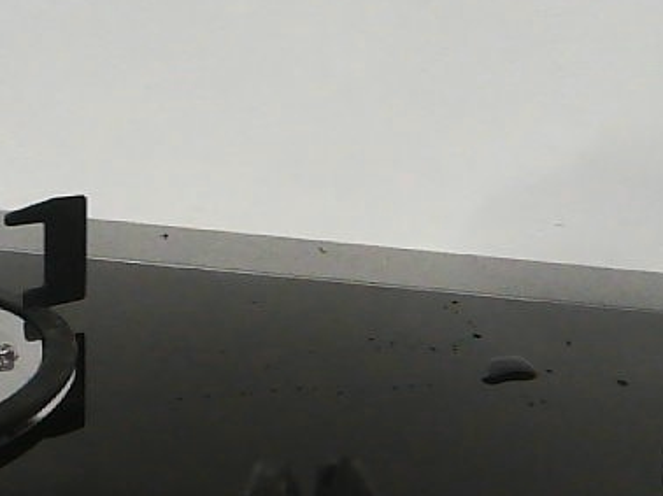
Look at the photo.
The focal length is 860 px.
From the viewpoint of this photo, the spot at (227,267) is 20.2 in away.
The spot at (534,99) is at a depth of 21.8 in.
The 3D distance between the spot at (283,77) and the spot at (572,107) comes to 7.2 in.
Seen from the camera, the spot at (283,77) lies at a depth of 21.6 in.
